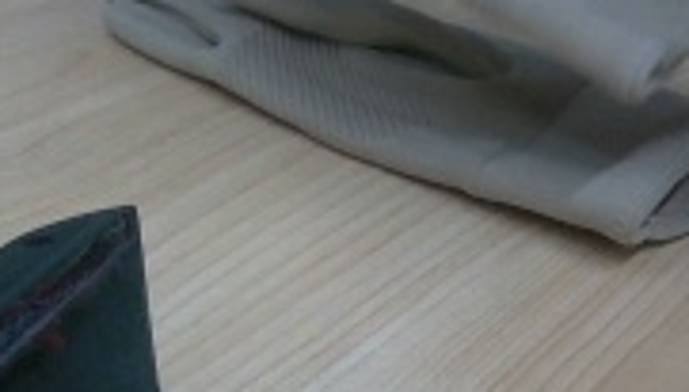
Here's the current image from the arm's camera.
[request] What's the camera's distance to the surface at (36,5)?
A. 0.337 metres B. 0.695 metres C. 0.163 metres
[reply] A
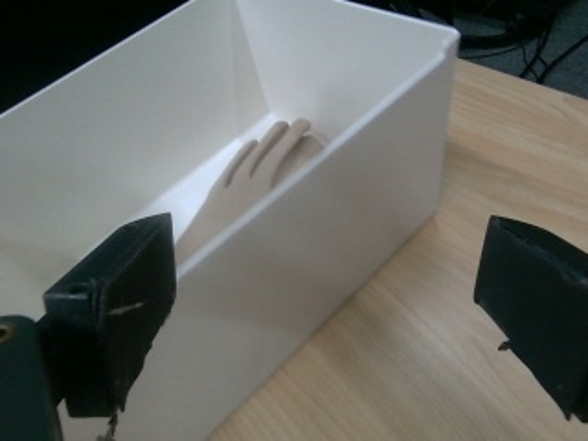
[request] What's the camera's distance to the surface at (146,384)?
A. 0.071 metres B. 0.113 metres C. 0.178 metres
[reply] C
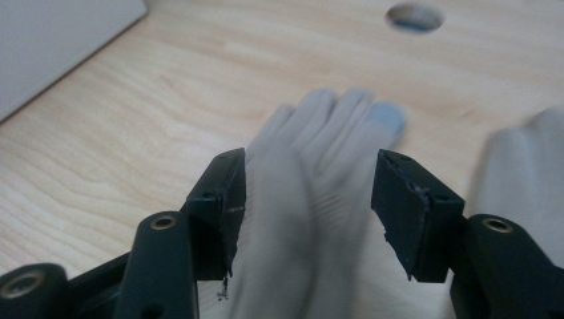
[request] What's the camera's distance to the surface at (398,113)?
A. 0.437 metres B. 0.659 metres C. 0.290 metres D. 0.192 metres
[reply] D
